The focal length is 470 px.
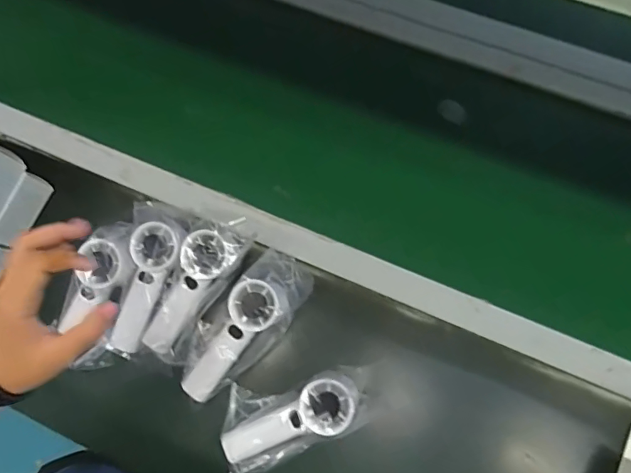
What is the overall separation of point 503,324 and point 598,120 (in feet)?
1.031

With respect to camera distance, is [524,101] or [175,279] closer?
[175,279]

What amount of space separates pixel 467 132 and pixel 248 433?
1.602 ft

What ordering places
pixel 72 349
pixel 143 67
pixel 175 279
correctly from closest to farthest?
pixel 72 349 < pixel 175 279 < pixel 143 67

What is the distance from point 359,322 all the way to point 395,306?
0.050m

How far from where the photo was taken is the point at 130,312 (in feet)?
1.851

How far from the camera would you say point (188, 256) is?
557mm

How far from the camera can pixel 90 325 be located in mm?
362

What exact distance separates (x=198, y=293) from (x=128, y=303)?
0.084 m

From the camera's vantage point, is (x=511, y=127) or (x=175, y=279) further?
(x=511, y=127)

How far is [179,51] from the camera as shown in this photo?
27.45 inches

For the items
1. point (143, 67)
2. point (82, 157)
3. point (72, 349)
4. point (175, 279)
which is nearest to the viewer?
point (72, 349)

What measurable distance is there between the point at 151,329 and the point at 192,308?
54 millimetres

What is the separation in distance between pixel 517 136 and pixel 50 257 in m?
0.593

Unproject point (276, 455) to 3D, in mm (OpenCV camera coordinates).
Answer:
(-43, 245, 529)

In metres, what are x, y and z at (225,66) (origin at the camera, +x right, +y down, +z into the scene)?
(-0.133, -0.250, 0.698)

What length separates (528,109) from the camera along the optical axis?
0.655m

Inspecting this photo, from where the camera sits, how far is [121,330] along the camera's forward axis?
22.27 inches

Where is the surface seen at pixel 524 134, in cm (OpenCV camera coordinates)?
(29.1, -14.2, 66.0)

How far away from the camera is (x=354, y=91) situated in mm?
694

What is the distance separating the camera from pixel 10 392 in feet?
1.168

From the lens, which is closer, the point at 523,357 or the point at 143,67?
the point at 523,357

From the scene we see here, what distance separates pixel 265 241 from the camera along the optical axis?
1.996 ft
